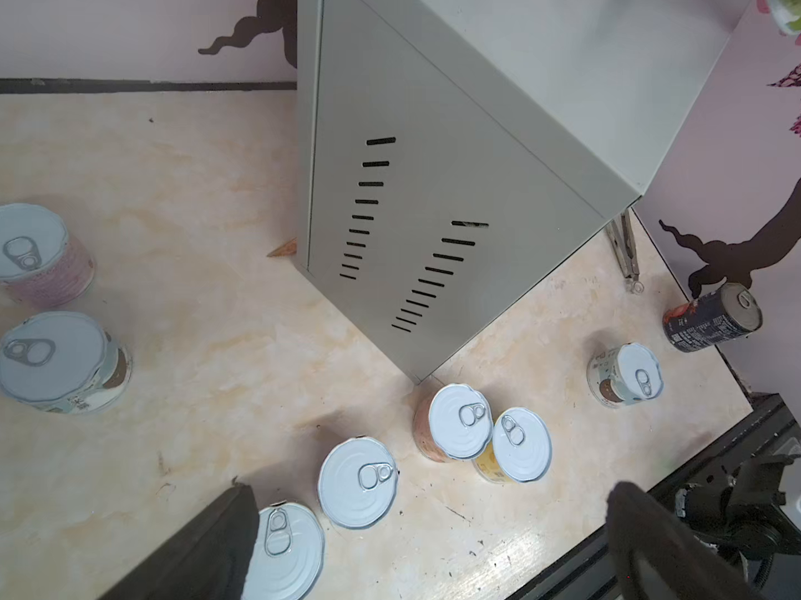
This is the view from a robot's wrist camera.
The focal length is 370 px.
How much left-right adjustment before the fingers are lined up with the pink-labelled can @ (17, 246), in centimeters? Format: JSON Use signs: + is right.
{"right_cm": -36.5}

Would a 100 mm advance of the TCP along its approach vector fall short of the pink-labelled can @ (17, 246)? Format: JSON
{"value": true}

